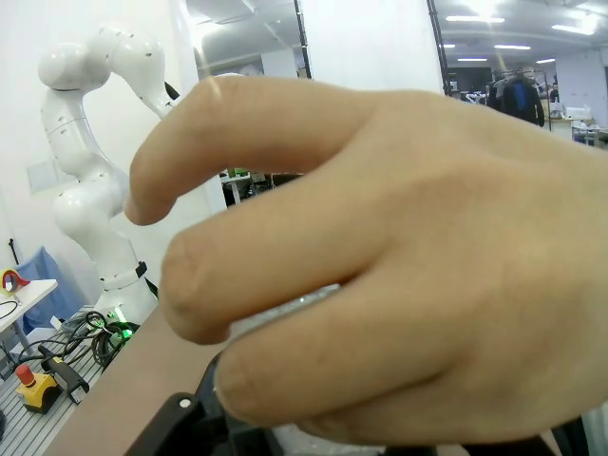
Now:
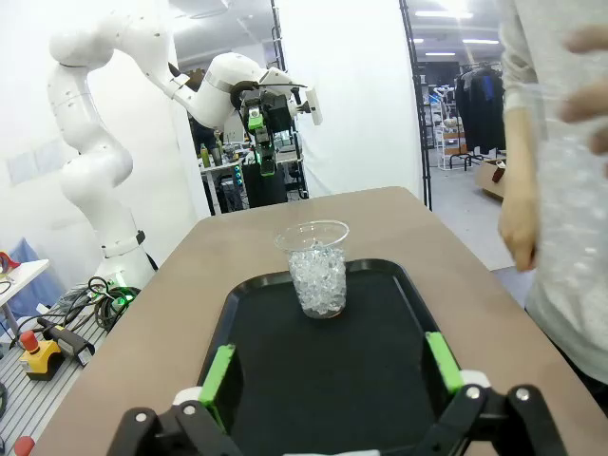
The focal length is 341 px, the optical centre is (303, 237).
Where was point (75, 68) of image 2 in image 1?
[67, 92]
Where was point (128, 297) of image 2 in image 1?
[127, 333]
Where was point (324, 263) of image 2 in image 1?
hidden
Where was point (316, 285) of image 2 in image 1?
hidden
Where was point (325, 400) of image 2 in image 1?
out of view
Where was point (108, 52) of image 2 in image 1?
[102, 73]
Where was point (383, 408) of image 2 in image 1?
out of view
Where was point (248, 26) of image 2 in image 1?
[276, 30]
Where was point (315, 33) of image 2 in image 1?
[341, 40]
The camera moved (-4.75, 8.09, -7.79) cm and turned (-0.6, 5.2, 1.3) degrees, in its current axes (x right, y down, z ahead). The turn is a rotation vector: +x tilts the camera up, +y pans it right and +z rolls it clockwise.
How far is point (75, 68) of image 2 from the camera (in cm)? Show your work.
Match in image 1: (67, 92)
Lens distortion: too large to triangulate
Estimated depth ≈ 61.9 cm
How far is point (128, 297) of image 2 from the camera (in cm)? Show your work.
Match in image 1: (127, 333)
Lens distortion: too large to triangulate
Estimated depth ≈ 75.4 cm
